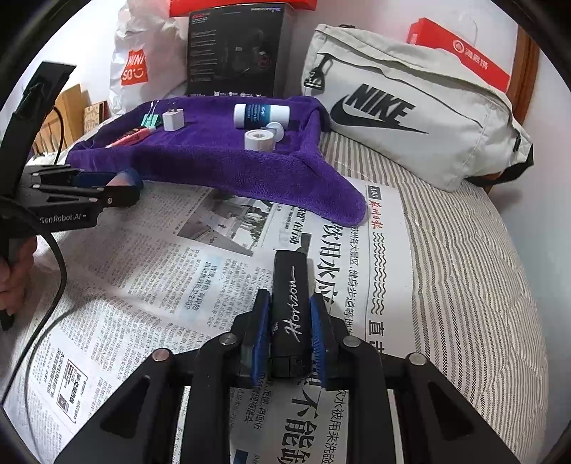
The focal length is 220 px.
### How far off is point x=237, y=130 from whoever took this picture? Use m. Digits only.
0.27

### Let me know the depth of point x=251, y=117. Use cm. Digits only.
26

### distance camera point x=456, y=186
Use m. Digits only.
0.25

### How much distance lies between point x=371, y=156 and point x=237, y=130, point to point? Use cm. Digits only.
19

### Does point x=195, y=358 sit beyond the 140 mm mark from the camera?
No.

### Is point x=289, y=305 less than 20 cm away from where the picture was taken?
Yes.

